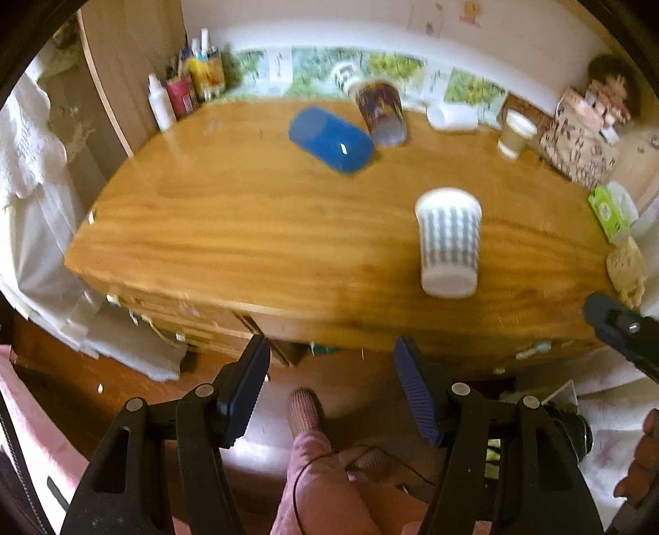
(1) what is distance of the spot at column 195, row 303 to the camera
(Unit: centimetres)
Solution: About 23.9 cm.
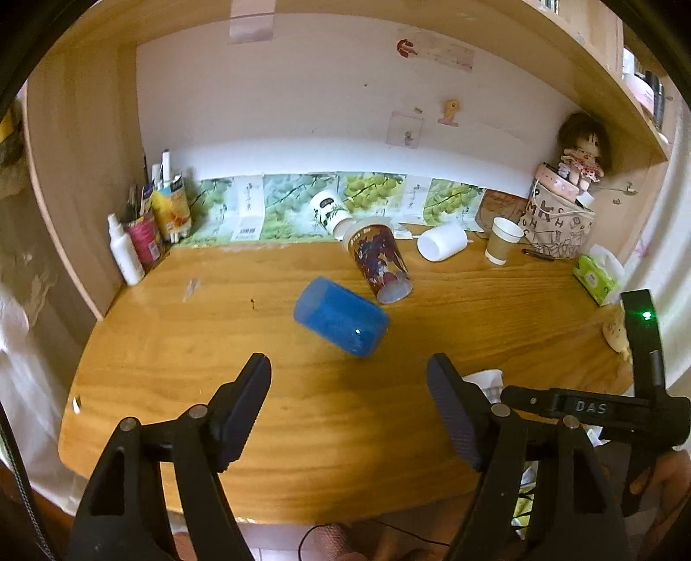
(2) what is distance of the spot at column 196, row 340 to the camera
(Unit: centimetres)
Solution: About 31.0 cm.
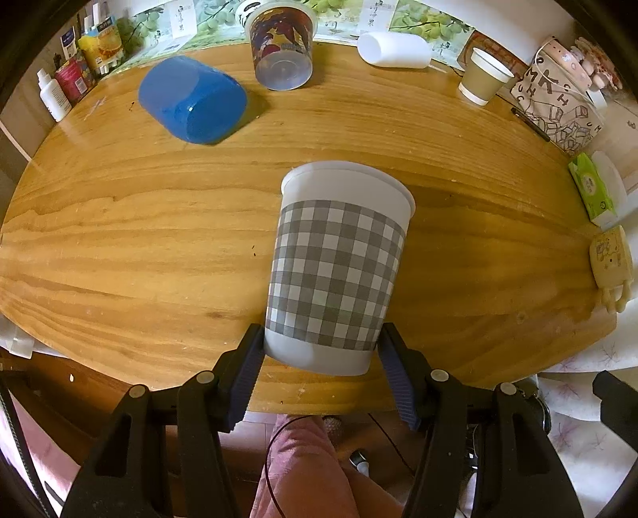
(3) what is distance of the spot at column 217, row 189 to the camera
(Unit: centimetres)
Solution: About 16.4 cm.
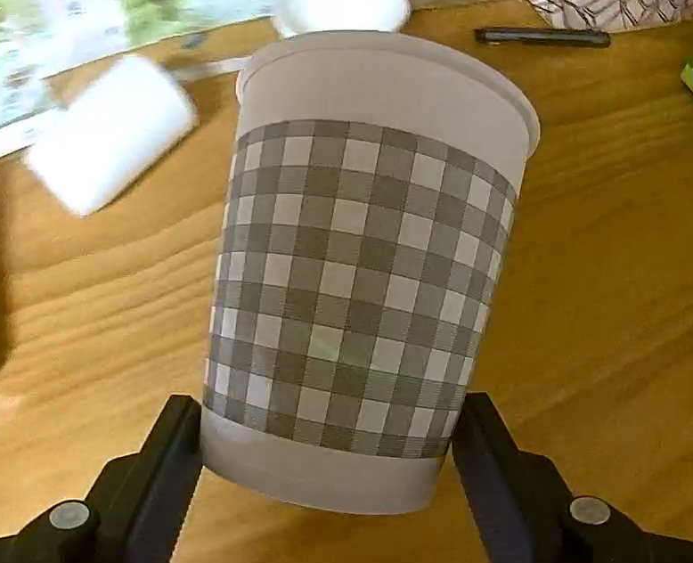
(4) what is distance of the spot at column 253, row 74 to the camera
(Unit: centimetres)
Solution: About 10.8 cm.
